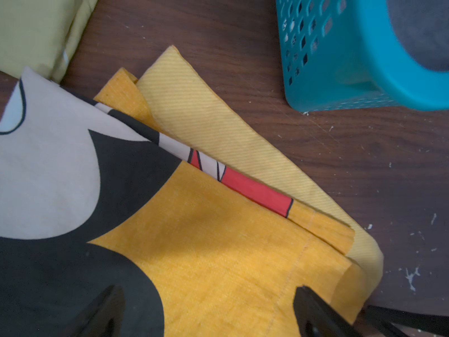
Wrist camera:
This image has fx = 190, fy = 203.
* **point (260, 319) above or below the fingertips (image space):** below
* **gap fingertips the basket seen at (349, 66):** 12.1 cm
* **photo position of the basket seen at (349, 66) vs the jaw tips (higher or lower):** higher
